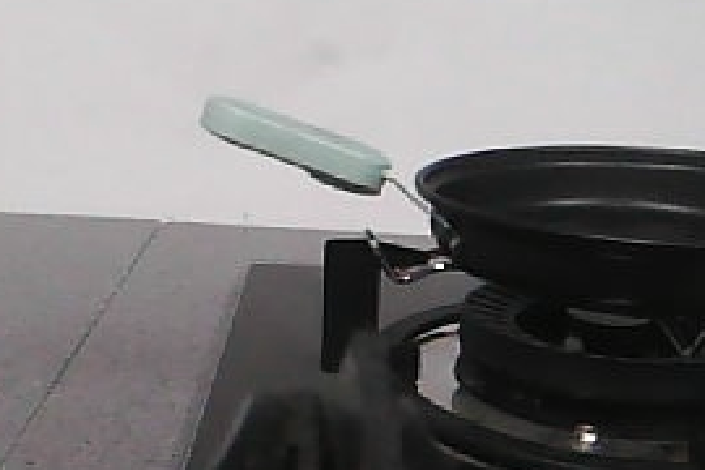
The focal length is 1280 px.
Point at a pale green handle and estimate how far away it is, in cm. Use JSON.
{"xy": [330, 155], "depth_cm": 41.2}
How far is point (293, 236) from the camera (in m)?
0.732
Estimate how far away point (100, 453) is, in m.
0.428
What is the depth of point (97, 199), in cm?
75.1
